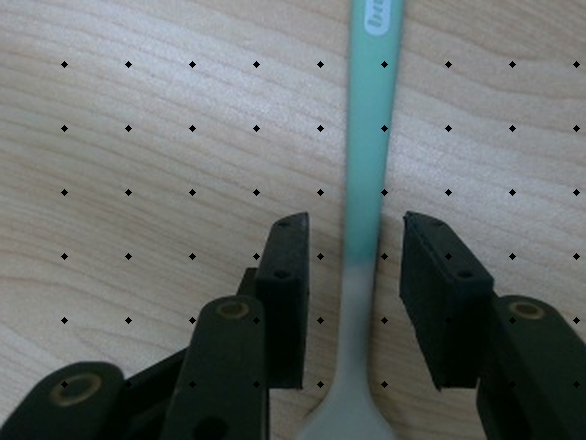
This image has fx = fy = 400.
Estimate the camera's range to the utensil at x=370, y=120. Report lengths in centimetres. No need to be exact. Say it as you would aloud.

eleven centimetres

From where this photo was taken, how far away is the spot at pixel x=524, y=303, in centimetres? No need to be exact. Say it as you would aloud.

seven centimetres

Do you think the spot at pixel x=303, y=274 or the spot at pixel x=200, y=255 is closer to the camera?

the spot at pixel x=303, y=274

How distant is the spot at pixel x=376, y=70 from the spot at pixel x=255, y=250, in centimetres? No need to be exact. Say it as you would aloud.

six centimetres

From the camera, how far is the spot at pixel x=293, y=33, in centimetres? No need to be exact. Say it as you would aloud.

twelve centimetres

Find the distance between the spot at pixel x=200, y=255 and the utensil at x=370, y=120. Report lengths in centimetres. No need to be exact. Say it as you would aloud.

seven centimetres

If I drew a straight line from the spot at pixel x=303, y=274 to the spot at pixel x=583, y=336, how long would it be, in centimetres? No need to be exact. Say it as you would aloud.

ten centimetres

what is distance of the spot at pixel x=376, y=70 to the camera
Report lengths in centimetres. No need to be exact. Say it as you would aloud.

eleven centimetres

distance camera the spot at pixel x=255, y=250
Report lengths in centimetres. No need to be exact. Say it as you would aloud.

twelve centimetres

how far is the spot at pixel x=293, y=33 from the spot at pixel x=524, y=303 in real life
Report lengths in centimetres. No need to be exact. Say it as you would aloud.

ten centimetres

